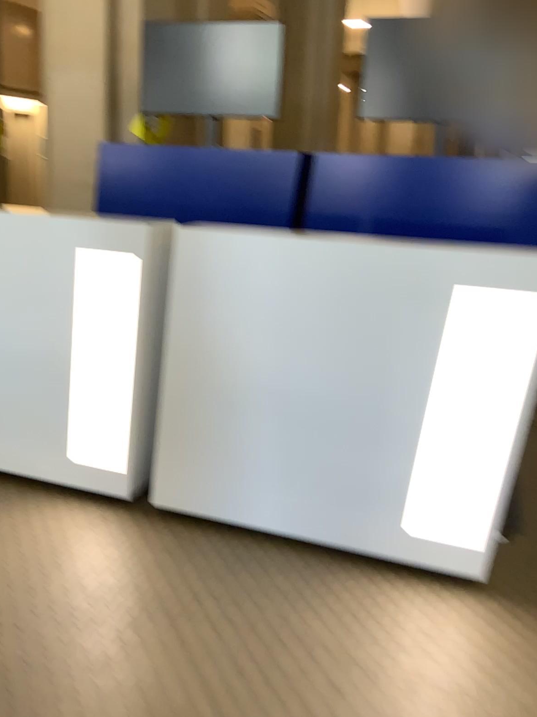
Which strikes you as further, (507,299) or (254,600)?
(254,600)

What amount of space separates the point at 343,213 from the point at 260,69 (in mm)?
1036

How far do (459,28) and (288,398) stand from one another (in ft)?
7.95

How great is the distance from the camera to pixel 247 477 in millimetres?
2760

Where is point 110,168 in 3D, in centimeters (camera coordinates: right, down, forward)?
(-97, -117, 447)

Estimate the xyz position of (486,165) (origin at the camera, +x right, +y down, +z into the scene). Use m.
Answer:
(1.12, -0.99, 3.72)

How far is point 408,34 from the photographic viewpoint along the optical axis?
12.8 feet

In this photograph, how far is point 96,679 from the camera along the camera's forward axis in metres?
2.03

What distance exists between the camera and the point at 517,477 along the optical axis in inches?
141

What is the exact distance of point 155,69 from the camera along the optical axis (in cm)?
449

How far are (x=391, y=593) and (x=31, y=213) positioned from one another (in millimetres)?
1954

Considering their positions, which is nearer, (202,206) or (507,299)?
(507,299)

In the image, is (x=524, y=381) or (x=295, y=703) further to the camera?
(x=524, y=381)

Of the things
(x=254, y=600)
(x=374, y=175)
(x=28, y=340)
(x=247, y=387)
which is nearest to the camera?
(x=254, y=600)

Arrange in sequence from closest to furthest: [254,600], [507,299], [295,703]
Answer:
[295,703], [507,299], [254,600]

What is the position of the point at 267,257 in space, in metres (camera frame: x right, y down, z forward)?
(0.00, -0.34, 2.48)

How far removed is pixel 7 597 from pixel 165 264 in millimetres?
1234

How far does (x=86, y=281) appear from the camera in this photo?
9.18ft

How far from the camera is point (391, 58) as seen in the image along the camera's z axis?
155 inches

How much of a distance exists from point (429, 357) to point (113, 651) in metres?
1.32

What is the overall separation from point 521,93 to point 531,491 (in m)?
2.02

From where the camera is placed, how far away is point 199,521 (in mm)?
2904

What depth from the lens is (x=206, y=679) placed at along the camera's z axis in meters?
2.06
